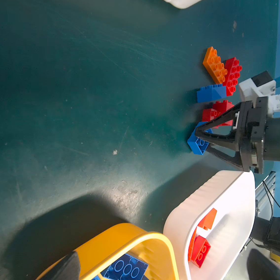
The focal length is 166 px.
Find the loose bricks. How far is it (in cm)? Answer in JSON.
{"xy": [213, 93], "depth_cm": 28.1}
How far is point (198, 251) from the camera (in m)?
0.328
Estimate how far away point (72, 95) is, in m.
0.169
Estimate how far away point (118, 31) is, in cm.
19.3
